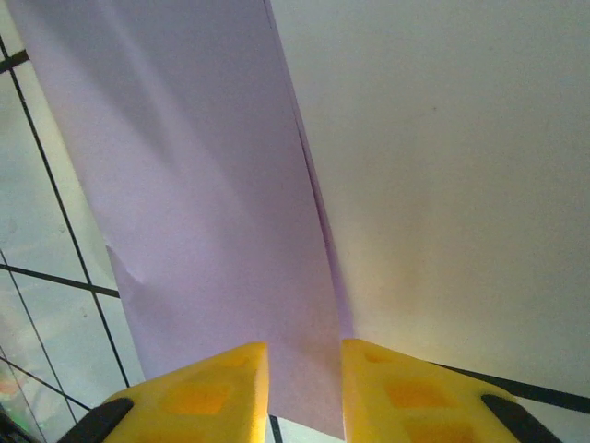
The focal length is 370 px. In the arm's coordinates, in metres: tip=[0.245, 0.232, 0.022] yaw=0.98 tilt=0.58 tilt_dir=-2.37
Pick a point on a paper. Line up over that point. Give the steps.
Paper: at (167, 92)
Spot straight below the gripper: (325, 334)
Error right in the picture ≈ -0.048 m
Error up in the picture ≈ 0.065 m
Picture right, in the arm's axes = (cos(yaw), sin(yaw)) = (cos(0.98), sin(0.98)) = (0.557, 0.830)
Picture up, in the arm's axes = (-sin(yaw), cos(yaw)) = (-0.830, 0.557)
Move = error right · picture right + error up · picture up = -0.048 · (0.557, 0.830) + 0.065 · (-0.830, 0.557) = (-0.081, -0.004) m
Target = tip + move = (0.245, 0.232) + (-0.081, -0.004) = (0.164, 0.228) m
Distance to move = √((-0.081)² + (-0.004)²) = 0.081 m
Lined up already (within 0.02 m)? 0.081 ≥ 0.02, so no
